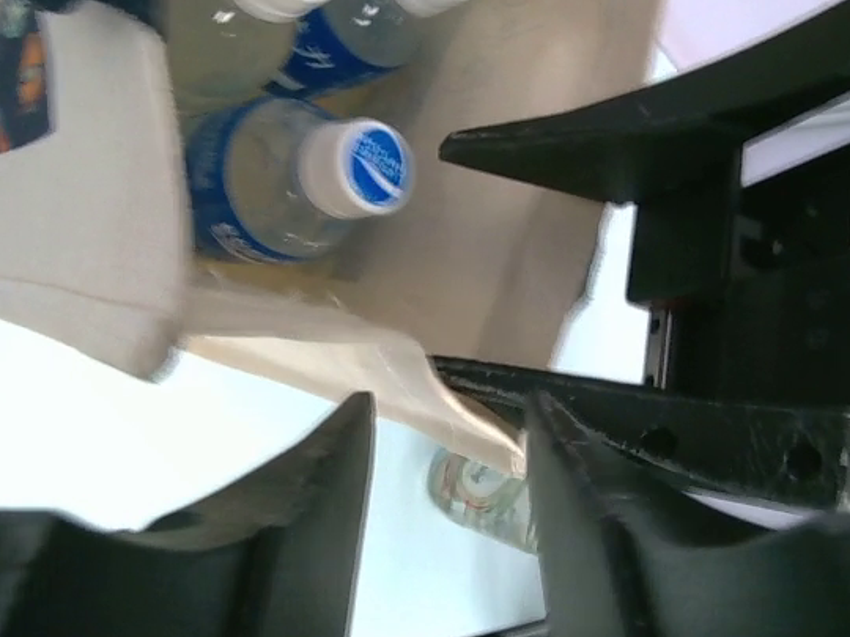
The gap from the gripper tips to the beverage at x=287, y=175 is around 103 mm.
